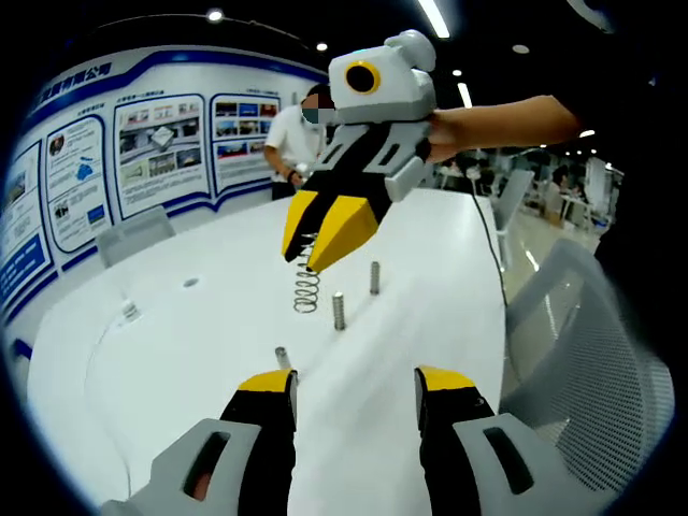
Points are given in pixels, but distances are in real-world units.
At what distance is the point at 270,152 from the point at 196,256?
1002mm

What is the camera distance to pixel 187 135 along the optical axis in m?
1.47

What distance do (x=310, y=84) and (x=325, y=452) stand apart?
368.4 centimetres

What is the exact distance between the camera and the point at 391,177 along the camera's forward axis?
0.13 metres

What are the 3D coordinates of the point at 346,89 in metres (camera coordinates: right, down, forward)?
(-0.003, -0.133, 0.137)

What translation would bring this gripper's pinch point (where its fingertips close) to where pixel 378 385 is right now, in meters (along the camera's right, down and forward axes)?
(0.028, 0.078, 0.112)

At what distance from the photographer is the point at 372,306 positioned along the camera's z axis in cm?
35.9

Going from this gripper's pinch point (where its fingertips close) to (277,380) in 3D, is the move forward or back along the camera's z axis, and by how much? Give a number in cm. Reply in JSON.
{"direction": "back", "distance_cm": 2.5}

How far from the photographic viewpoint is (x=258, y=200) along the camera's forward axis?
2.48 m

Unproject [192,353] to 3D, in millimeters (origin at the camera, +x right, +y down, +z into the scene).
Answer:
(-230, 131, 254)

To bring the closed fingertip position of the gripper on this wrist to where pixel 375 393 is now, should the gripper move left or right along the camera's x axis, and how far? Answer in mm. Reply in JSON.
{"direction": "right", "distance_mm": 23}

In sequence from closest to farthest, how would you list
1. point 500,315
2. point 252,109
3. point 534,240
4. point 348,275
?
point 500,315, point 348,275, point 252,109, point 534,240

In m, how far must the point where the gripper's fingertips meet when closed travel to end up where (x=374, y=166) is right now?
0.12

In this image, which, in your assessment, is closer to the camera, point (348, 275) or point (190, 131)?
point (348, 275)

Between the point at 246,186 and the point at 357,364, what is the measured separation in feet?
8.34

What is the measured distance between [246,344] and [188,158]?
219.0cm

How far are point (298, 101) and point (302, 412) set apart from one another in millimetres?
3343

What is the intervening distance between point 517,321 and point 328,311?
320mm

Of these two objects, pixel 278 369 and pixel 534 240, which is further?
pixel 534 240

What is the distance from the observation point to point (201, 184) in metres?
1.79

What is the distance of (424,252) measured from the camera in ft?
1.79

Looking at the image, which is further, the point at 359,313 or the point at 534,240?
the point at 534,240

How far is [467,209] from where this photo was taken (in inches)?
39.74

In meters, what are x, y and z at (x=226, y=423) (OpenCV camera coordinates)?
(-0.042, 0.054, 0.055)

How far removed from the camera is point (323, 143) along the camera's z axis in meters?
1.50

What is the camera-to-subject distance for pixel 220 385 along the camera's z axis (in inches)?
8.44

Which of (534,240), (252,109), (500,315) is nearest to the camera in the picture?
(500,315)
